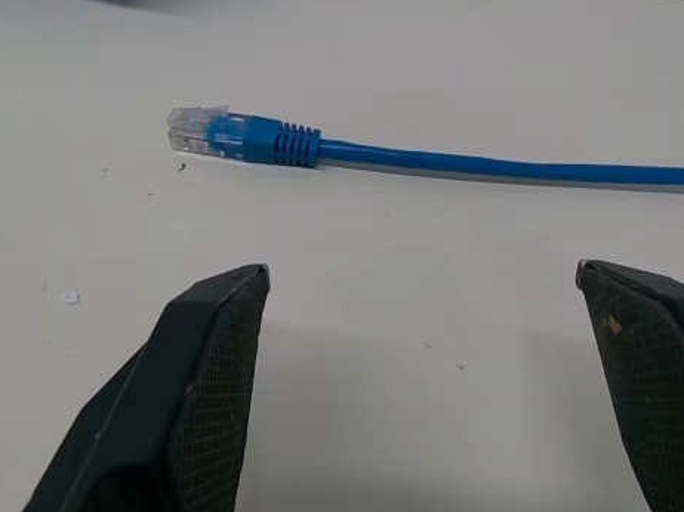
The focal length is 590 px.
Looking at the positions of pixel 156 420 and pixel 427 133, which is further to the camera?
pixel 427 133

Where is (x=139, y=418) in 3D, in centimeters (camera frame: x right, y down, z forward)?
(-2.1, 1.7, 6.3)

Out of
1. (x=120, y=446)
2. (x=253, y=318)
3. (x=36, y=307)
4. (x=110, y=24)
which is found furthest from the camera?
(x=110, y=24)

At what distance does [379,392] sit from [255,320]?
3.5 cm

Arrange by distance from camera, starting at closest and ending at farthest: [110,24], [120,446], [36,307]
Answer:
[120,446], [36,307], [110,24]

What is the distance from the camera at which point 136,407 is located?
0.064m

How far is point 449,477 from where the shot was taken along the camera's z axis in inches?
4.11

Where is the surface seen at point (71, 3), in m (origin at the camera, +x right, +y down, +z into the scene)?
(-0.094, -0.088, 0.202)

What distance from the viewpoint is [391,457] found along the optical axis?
0.106 metres

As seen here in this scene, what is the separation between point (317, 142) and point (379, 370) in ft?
0.212

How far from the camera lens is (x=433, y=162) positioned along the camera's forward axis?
0.496 feet

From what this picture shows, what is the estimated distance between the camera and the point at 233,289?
85 millimetres

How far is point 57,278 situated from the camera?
13.3 cm

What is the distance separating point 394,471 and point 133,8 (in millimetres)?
180

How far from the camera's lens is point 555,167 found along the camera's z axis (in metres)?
0.151

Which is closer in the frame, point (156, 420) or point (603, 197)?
point (156, 420)

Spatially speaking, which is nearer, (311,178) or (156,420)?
(156,420)

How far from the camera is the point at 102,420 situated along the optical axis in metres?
0.064

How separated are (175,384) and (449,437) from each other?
61 mm

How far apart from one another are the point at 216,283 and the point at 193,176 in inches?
2.84

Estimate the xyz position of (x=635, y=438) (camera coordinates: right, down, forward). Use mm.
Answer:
(42, 26, 82)

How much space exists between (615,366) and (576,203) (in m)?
0.070

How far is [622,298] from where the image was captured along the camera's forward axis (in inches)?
3.40
